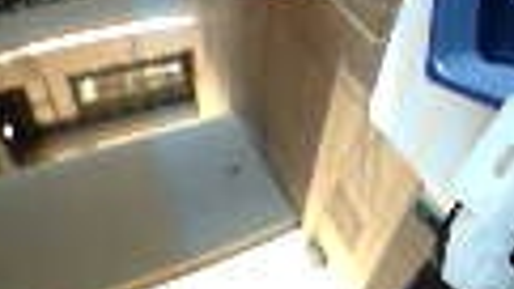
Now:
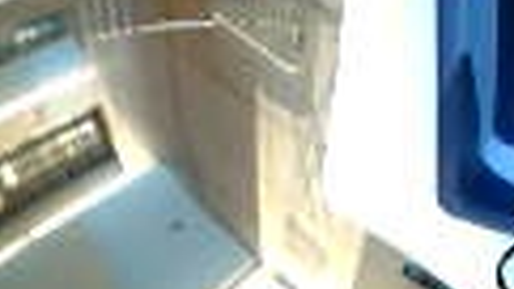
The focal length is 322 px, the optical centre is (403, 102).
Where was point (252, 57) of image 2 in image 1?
[343, 27]
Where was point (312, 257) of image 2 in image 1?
[349, 226]
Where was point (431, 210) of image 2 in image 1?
[441, 128]
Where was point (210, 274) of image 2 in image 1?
[251, 220]
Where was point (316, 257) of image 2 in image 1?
[353, 227]
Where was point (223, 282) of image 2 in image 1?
[261, 230]
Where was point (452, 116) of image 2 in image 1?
[440, 16]
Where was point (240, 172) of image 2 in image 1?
[305, 133]
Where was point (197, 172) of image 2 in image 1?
[267, 126]
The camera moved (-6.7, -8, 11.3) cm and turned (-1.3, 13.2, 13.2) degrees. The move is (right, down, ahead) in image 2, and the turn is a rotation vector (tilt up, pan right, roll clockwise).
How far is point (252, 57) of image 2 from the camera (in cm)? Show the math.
Match in image 1: (343, 27)
Lens distortion: too large to triangulate
Estimated depth ~ 164.6 cm
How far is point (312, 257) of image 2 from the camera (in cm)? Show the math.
Match in image 1: (349, 226)
Lens distortion: too large to triangulate
Estimated depth ~ 221.3 cm
